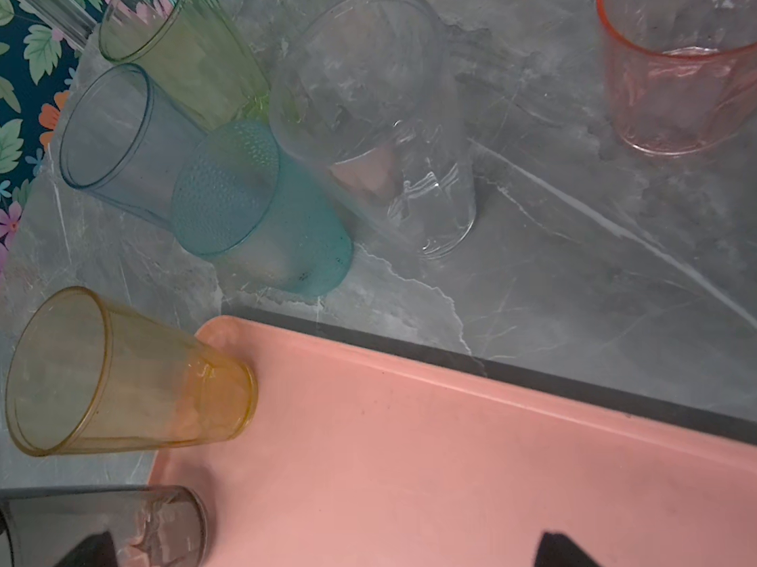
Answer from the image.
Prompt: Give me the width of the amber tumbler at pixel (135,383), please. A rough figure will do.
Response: 8 centimeters wide.

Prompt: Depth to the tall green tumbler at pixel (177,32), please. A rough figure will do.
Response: 29 centimeters.

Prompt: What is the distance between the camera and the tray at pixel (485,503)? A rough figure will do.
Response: 25 centimeters or so.

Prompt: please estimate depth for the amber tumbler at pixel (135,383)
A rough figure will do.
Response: About 24 centimeters from the camera.

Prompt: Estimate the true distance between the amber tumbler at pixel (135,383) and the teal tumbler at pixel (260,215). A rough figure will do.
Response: About 10 centimeters, straight-line.

